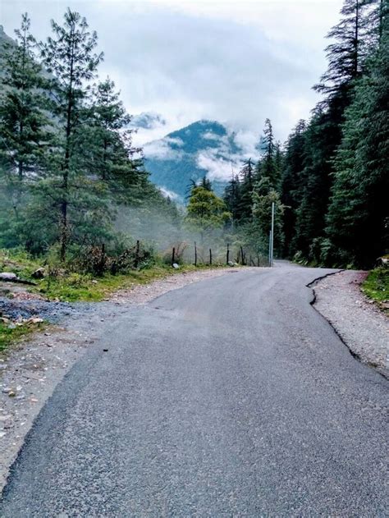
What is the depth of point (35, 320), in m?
5.797
